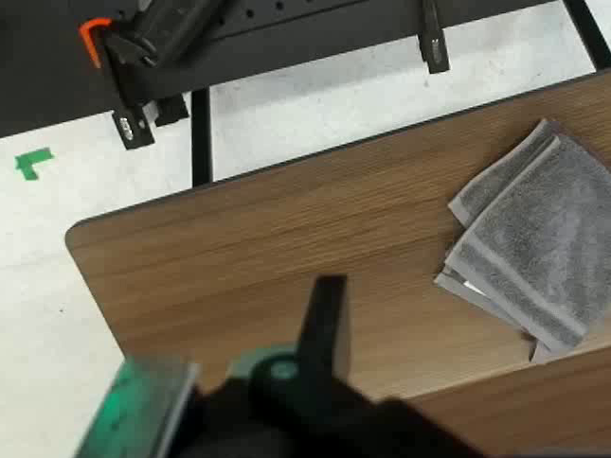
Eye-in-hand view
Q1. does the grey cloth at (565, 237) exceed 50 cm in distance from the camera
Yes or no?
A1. yes

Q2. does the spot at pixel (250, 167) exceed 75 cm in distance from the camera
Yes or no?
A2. yes

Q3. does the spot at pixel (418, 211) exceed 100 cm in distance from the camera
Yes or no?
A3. no

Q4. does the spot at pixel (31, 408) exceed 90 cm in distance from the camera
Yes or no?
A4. yes

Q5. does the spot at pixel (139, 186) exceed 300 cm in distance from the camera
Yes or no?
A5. no

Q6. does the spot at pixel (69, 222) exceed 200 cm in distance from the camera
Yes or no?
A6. no

